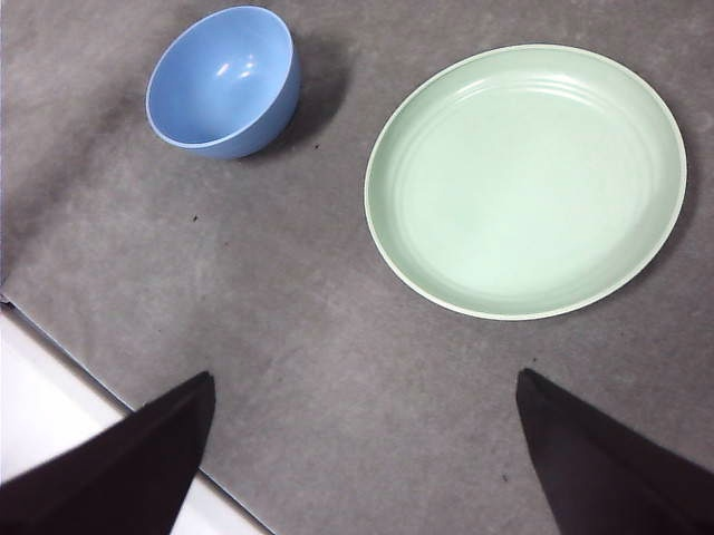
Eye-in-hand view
Q1. Of the bowl seen at <224, 81> and the spot at pixel <326, 425>, which sits deeper in the scene?
A1. The bowl seen at <224, 81>.

Q2. Along the viewing direction, how far away is the spot at pixel <90, 489>?
A2. 7.6cm.

Q3. Camera distance of the plate seen at <524, 180>?
A3. 34.8cm.

Q4. Which one is closer up, the spot at pixel <67, 415> or the spot at pixel <663, 224>?
A4. The spot at pixel <663, 224>.

Q5. Estimate, in the real 3D scene, the distance from the bowl seen at <224, 81> to the plate seen at <524, 180>.
A5. 28.6cm.

